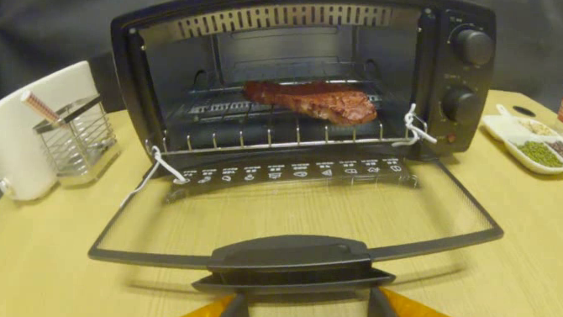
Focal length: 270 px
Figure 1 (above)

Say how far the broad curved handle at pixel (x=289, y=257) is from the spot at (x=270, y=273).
0.015 m
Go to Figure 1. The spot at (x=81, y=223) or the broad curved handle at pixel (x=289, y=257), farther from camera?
the spot at (x=81, y=223)
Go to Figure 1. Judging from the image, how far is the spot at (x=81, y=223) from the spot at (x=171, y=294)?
0.177 m
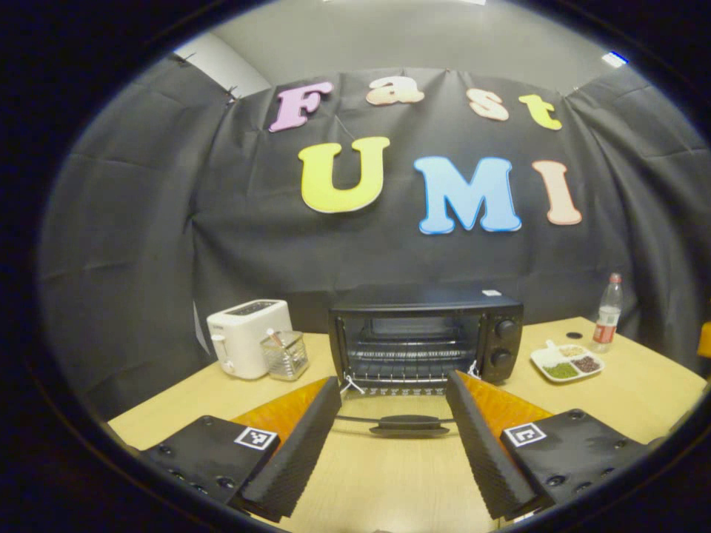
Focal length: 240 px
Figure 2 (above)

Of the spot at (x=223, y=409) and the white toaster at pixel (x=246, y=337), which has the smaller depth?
the spot at (x=223, y=409)
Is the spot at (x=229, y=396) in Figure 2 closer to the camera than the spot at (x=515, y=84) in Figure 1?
yes
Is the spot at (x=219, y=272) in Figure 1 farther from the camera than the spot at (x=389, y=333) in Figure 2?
no
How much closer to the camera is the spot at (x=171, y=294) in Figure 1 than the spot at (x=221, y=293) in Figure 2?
0.721 m
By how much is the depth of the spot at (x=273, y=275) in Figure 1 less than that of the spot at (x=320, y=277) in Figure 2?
0.688 m
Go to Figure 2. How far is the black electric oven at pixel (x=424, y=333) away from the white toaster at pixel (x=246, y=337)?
0.467 m
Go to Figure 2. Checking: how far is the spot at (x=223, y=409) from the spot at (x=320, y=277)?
0.580 m
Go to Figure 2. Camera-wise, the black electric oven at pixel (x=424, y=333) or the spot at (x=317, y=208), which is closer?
the black electric oven at pixel (x=424, y=333)
